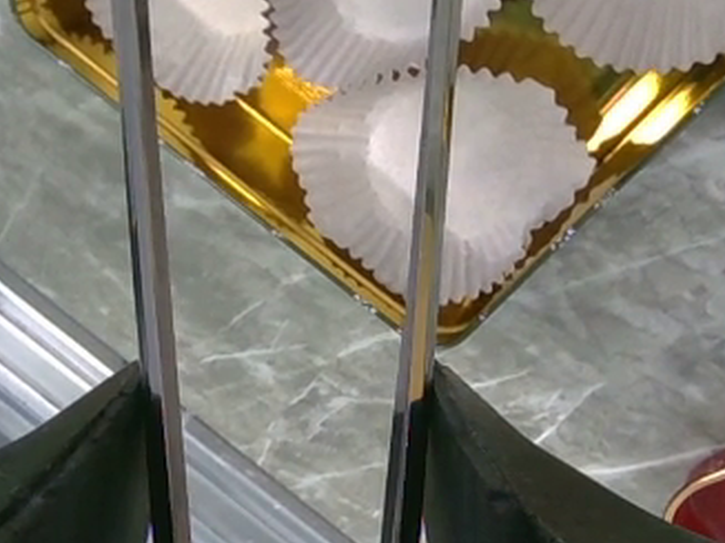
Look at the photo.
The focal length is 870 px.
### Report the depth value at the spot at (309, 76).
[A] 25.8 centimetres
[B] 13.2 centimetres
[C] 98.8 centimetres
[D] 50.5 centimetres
A

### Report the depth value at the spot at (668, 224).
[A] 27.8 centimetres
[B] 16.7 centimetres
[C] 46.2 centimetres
A

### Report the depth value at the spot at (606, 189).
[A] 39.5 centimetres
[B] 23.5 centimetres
B

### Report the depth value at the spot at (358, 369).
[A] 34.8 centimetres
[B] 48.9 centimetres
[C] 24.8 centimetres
A

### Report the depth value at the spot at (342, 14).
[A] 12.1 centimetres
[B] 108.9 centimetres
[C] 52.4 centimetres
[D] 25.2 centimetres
D

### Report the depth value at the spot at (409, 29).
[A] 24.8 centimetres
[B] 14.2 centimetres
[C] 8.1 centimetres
A

